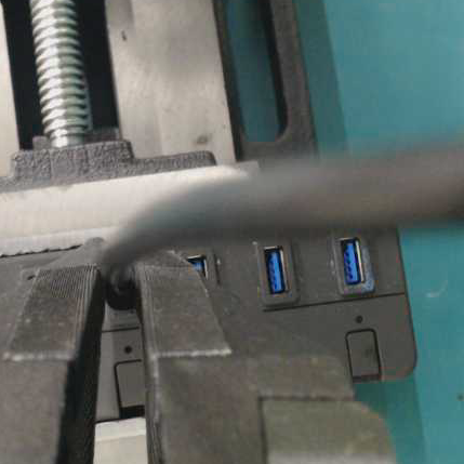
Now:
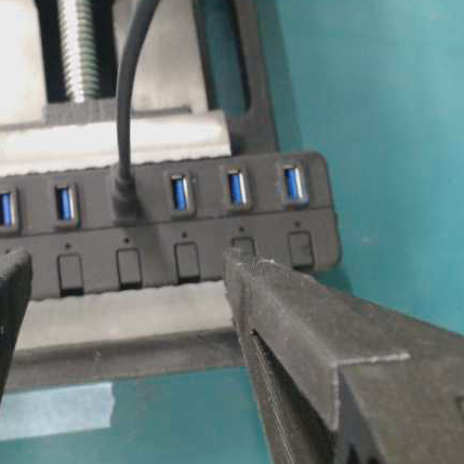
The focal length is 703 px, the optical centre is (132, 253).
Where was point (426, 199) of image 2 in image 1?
out of view
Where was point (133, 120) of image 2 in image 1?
[134, 178]
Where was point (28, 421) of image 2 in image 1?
out of view
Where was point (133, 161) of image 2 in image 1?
[134, 238]
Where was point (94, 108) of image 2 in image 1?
[81, 158]
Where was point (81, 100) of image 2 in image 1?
[64, 143]
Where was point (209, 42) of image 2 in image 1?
[232, 35]
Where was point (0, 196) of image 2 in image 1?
out of view
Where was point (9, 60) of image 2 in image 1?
out of view
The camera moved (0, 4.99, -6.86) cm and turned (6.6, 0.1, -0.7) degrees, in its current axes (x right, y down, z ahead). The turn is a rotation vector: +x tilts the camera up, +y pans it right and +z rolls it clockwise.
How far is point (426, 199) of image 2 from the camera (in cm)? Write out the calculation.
In image 1: out of view, so can't triangulate
Depth ≈ 31.2 cm
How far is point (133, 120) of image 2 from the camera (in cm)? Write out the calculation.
In image 1: (134, 178)
Lens distortion: small
Corrected for the turn = (134, 178) rotated by (-6.6, -0.1, 0.7) degrees = (133, 259)
Parallax in y = 259 - 120 = 139 px
Pixels from centre = 259 - 253 = 6 px
Depth = (focal length · move down - pixels from centre · move ahead) / parallax = (703 · 4.99 - 6 · (-6.86)) / 139 = (3507.97 - (-41.16)) / 139 = 3549.13 / 139 = 25.5 cm
